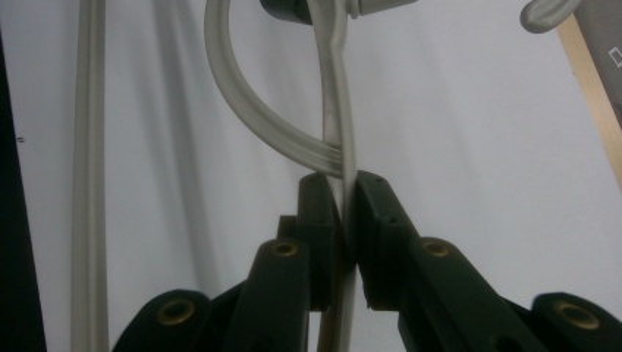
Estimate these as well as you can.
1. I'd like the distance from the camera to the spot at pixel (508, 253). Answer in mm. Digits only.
269
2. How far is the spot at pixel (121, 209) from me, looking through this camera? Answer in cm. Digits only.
17.3
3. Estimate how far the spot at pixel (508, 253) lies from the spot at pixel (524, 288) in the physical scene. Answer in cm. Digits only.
3.2
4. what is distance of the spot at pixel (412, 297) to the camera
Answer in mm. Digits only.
66
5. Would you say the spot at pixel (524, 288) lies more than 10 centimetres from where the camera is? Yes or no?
Yes.
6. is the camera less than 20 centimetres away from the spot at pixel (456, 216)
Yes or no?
No.
